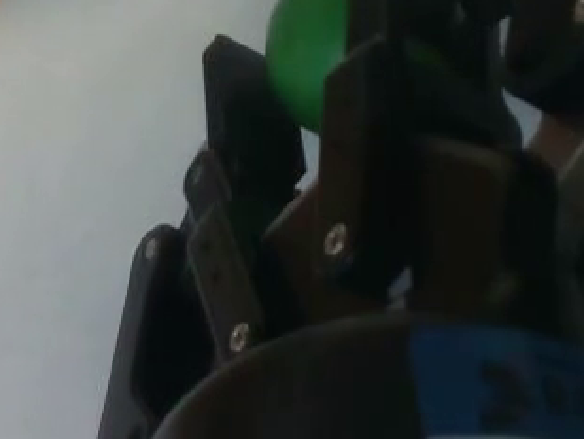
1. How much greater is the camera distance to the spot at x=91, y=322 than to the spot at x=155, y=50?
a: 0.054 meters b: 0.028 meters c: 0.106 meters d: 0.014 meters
c
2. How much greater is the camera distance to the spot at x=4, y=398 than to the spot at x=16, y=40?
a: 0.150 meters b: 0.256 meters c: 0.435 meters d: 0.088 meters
a
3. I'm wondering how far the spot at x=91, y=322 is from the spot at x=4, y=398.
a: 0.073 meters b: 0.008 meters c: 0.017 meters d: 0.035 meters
a
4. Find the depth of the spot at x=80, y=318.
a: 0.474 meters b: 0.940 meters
a
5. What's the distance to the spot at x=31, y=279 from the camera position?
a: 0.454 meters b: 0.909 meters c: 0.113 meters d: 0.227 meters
a
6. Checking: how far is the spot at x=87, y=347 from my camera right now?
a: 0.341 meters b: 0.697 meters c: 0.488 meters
c
